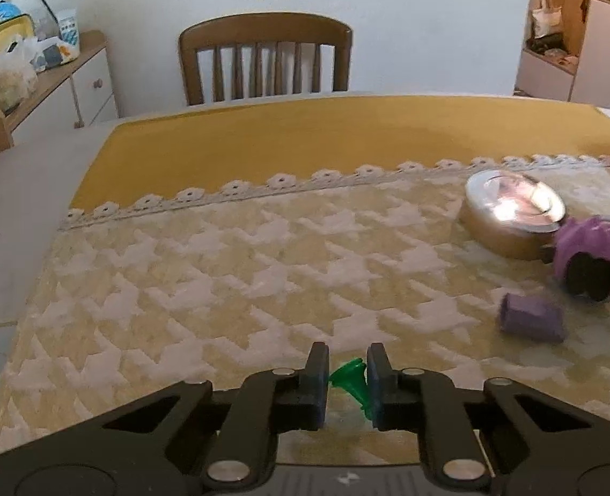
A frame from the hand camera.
(1) Is the point at (515, 138) less than 70 centimeters away from where the picture was taken?
Solution: Yes
(2) What's the additional depth of the point at (199, 77) compared with the point at (581, 259) (centimeters)?
Solution: 80.3 centimeters
(3) Please determine whether the point at (409, 352) is closer to the camera than the point at (184, 276).
Solution: Yes
(4) Identify whichever of the point at (334, 279) and the point at (377, 77) lies farther from the camera.
Solution: The point at (377, 77)
(5) I'd like to know the distance between the point at (377, 77) and the point at (515, 138). [centimeters]
Solution: 83.6 centimeters
(6) How far is the point at (581, 259) located from the point at (184, 276) (centimeters)?
Solution: 22.4 centimeters
